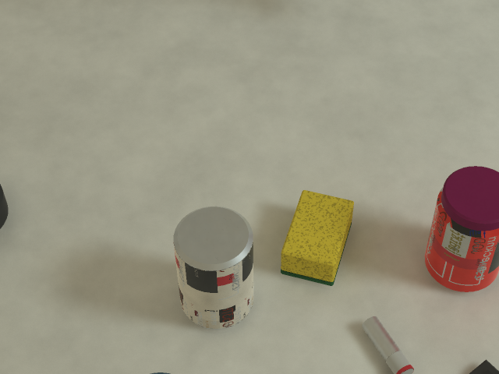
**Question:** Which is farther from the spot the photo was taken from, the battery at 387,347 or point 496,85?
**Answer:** That would be point 496,85.

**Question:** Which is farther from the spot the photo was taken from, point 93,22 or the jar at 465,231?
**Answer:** That would be point 93,22.

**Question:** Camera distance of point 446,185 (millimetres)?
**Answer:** The camera is 924 mm from point 446,185.

